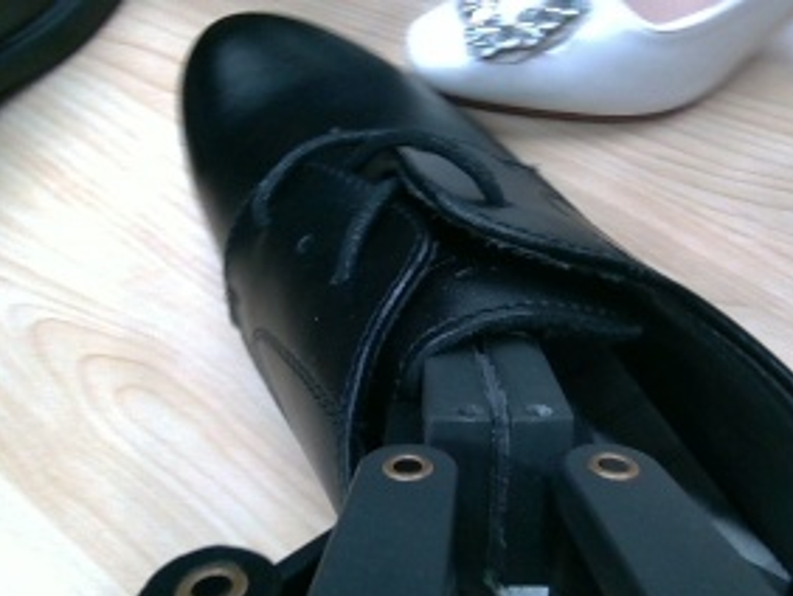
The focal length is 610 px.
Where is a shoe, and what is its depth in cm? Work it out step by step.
Location: (575, 60)
Endpoints: (409, 59), (749, 59)
Apparent size = 749 - 409 = 340 px
Physical size ≈ 11.6 cm
Depth = focal length × physical size / apparent size = 610 × 11.6 / 340 = 20.8 cm
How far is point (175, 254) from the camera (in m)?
0.234
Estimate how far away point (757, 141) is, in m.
0.208
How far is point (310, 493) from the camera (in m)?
0.191
